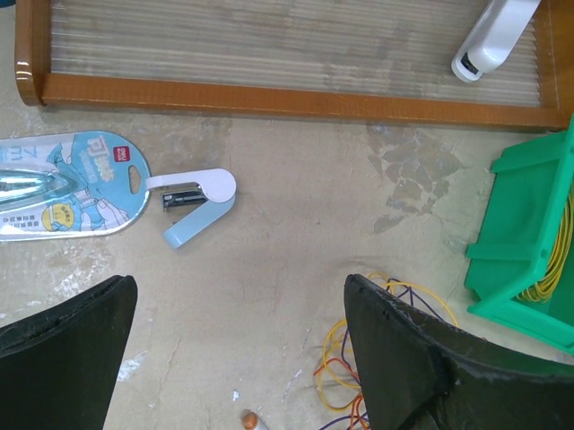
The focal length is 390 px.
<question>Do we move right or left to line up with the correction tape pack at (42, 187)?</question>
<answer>Left</answer>
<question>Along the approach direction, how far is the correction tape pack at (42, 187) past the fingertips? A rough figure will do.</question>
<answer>~0.12 metres</answer>
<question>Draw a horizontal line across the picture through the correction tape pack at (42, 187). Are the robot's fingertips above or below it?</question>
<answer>Below</answer>
